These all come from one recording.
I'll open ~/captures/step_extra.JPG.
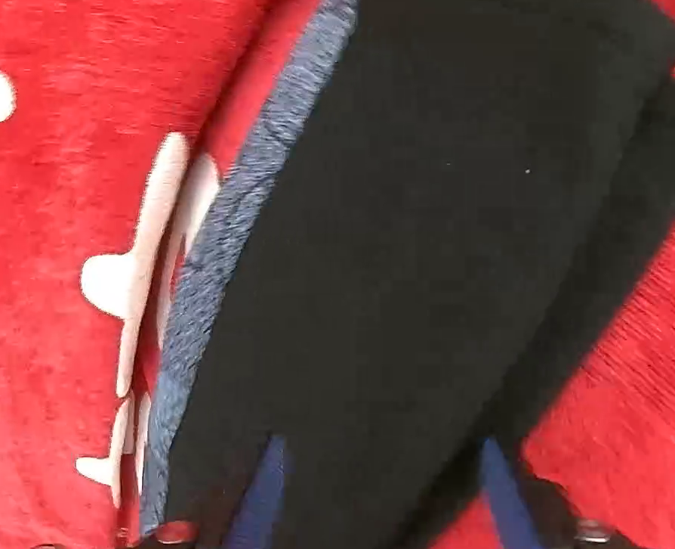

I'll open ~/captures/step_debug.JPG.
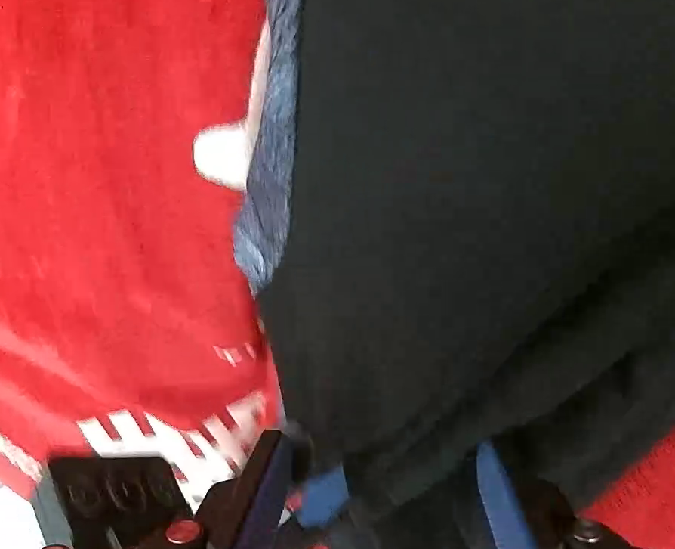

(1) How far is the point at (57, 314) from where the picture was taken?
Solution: 340mm.
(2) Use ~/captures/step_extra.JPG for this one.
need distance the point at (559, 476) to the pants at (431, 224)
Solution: Around 86mm.
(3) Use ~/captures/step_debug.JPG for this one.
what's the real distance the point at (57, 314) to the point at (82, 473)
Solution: About 244mm, straight-line.
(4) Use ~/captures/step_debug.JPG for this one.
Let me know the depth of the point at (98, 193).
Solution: The depth is 268mm.
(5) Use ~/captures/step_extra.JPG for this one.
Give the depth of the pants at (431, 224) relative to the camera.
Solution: Roughly 139mm from the viewpoint.
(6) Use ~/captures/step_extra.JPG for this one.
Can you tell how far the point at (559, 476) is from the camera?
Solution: That's 117mm.
